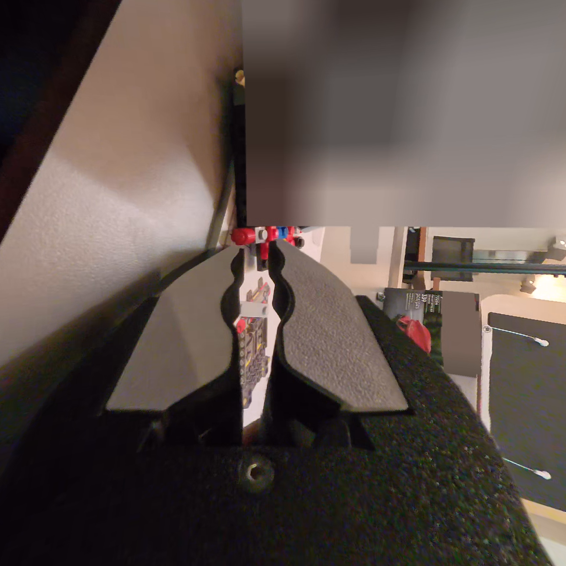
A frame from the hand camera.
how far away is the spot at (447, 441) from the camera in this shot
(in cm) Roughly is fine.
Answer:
around 6 cm
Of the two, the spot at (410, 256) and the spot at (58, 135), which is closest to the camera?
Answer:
the spot at (58, 135)
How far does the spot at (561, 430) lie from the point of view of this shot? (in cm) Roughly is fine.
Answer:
around 51 cm
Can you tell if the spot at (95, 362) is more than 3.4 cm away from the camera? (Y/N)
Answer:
Y
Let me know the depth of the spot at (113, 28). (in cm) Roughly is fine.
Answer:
around 8 cm
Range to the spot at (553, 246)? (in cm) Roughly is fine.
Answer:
around 451 cm
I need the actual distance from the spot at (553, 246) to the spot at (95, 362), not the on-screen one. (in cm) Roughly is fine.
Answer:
around 590 cm
